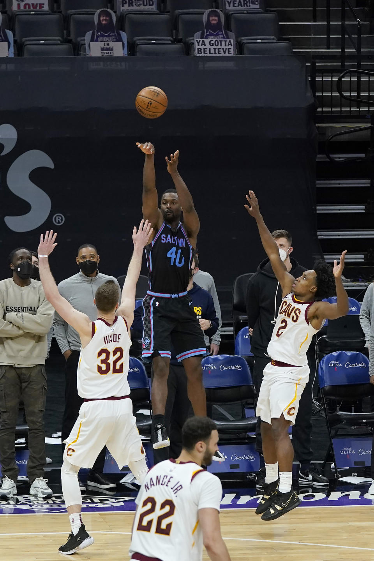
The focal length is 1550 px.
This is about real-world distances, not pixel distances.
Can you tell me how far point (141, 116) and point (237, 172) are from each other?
5.25 feet

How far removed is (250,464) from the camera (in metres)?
14.4

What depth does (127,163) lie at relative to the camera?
2209cm

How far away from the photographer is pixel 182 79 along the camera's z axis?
21.8 metres

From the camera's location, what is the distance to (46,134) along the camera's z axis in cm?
2178

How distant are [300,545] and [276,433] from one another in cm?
120

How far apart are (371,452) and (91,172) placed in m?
8.87

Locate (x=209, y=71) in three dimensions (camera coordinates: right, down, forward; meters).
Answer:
(0.31, -2.95, 21.80)

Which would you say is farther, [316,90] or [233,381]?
[316,90]

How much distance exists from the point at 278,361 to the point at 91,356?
227cm

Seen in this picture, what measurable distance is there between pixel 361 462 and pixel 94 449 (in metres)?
4.72

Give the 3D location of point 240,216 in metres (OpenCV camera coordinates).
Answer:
(0.76, -0.92, 22.20)

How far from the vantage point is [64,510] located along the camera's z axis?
1268cm

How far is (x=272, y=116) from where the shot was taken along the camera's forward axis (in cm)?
2206

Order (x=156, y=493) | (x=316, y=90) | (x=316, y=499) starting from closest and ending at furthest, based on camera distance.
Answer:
(x=156, y=493)
(x=316, y=499)
(x=316, y=90)

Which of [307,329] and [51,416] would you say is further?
[51,416]

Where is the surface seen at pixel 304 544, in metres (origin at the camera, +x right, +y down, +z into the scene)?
(0.84, 1.89, 11.09)

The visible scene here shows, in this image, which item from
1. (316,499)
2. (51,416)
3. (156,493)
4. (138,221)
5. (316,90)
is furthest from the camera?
(316,90)

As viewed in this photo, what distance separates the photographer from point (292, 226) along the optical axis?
2211 centimetres

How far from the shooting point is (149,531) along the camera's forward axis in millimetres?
7273

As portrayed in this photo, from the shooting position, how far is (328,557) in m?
10.5

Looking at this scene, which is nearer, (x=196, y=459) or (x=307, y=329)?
(x=196, y=459)

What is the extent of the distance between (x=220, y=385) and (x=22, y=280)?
7.54 feet
